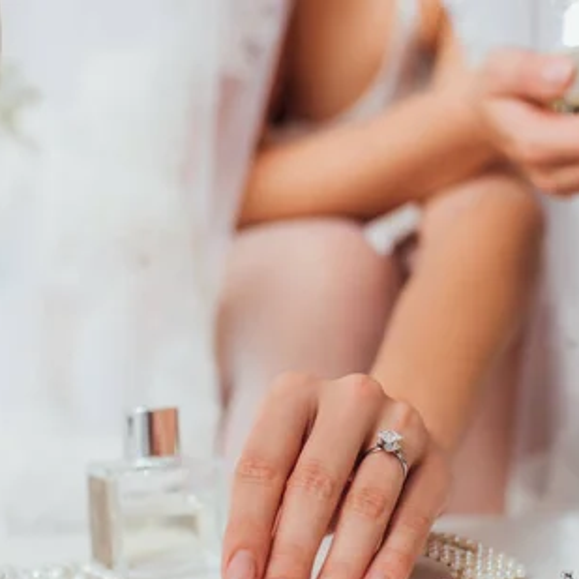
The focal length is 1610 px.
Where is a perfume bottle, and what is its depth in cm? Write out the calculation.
Pixel: (156, 504)
Endpoints: (148, 409), (162, 578)
Span in pixels = √((162 − 148)² + (578 − 409)²) = 170 px
Real span ≈ 8.3 cm
Distance = focal length × real span / span in pixels = 1610 × 8.3 / 170 = 78.6 cm
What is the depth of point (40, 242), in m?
1.145
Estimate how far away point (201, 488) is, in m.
0.797
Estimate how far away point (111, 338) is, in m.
1.140
